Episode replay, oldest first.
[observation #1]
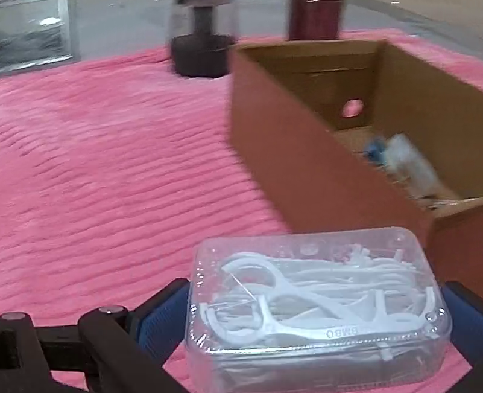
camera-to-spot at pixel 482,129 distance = 41.3 centimetres
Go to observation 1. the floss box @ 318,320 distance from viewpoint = 13.1 centimetres
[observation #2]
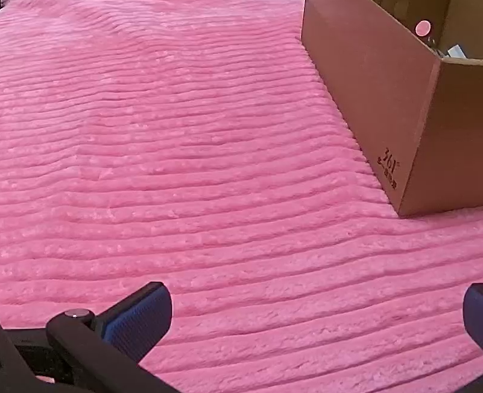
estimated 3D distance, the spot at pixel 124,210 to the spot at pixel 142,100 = 17.5 centimetres
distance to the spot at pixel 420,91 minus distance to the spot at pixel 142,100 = -19.4 centimetres
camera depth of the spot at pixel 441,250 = 29.4 centimetres
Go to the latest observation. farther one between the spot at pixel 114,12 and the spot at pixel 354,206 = the spot at pixel 114,12
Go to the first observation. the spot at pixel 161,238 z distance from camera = 41.1 centimetres
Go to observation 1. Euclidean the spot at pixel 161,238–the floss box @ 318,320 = 29.7 centimetres
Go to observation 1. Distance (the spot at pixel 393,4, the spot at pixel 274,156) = 127.1 centimetres
